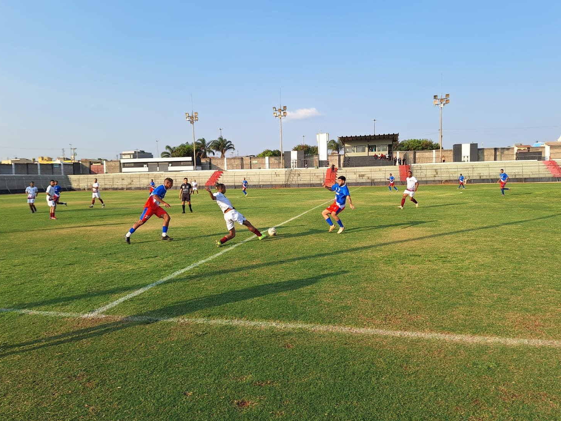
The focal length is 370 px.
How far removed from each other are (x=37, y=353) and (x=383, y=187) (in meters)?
42.0

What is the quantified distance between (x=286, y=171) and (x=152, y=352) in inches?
1940

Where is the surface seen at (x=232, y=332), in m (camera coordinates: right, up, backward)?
(-0.63, -1.59, -4.88)

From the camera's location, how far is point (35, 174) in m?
57.5

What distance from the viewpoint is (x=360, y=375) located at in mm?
3796

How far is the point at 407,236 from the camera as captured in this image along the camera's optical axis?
456 inches

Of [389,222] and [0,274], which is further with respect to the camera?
[389,222]

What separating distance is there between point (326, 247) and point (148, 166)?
223ft

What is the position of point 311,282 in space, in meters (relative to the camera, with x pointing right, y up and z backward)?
(0.59, -1.35, -7.03)

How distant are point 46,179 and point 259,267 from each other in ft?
201

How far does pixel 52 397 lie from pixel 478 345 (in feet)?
15.1

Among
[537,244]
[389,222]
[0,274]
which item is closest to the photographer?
[0,274]

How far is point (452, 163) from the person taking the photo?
4818 centimetres

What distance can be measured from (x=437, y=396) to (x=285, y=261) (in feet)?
18.0

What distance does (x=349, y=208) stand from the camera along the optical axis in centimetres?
2039

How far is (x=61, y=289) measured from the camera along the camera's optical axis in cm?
693

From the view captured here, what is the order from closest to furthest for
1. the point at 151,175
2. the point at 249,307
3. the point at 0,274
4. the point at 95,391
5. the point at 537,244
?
the point at 95,391 → the point at 249,307 → the point at 0,274 → the point at 537,244 → the point at 151,175

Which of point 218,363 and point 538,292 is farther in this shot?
point 538,292

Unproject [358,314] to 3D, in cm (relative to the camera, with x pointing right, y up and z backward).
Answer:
(112, -150, -541)

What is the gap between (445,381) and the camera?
145 inches

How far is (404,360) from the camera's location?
4085mm

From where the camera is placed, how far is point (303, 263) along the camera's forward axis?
27.8ft

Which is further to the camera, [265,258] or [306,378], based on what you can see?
[265,258]
